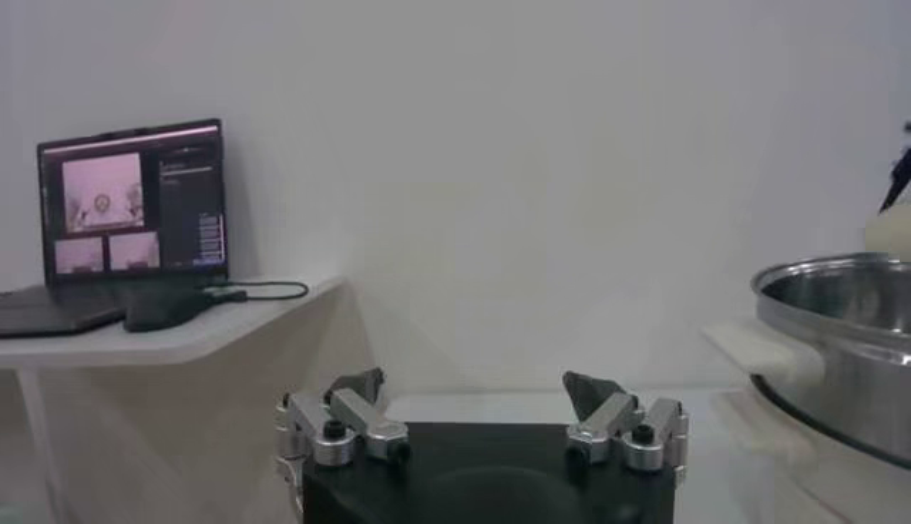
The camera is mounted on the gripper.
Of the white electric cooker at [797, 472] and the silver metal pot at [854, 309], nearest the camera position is the white electric cooker.
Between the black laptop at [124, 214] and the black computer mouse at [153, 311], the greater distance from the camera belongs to the black laptop.
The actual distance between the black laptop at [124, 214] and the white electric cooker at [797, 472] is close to 0.934 meters.
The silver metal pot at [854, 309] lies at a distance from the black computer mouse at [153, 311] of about 0.677 meters.
